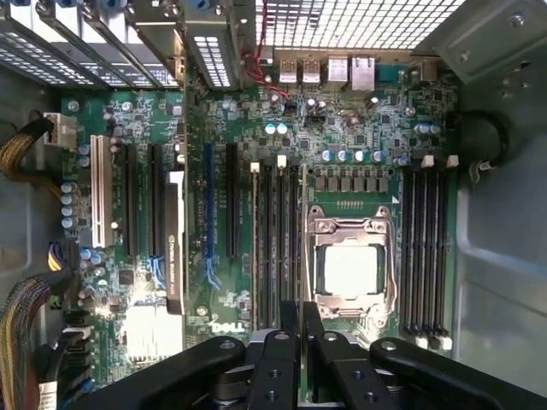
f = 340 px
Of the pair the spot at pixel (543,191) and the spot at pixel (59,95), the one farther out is the spot at pixel (59,95).
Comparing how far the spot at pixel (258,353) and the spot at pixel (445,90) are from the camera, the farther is the spot at pixel (445,90).
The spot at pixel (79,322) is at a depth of 265 mm.
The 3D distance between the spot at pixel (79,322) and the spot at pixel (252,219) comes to 160 mm.
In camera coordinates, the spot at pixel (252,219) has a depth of 269 mm.
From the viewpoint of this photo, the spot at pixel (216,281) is 276 mm away.
